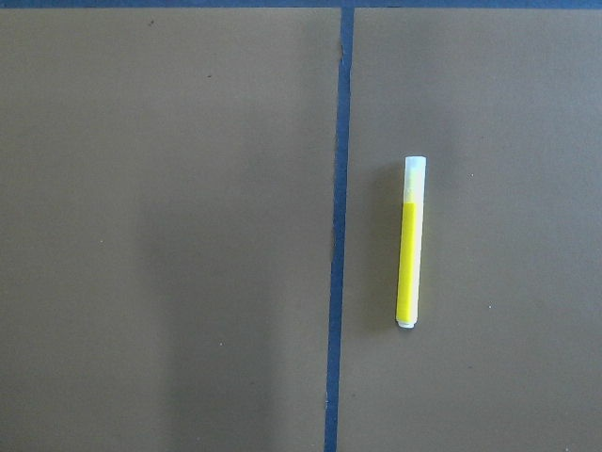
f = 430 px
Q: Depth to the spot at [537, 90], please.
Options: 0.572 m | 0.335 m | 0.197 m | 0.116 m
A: 0.335 m
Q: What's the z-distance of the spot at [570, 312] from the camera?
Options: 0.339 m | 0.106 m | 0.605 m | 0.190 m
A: 0.339 m
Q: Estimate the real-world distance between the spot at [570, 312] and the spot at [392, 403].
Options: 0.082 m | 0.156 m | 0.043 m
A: 0.156 m
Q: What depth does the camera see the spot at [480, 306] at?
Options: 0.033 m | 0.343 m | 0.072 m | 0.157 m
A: 0.343 m
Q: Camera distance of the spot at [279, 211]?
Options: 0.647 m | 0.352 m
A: 0.352 m
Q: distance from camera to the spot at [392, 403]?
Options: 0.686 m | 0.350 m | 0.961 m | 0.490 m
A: 0.350 m
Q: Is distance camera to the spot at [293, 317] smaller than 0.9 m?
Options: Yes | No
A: Yes
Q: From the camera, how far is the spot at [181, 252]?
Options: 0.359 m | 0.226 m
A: 0.359 m
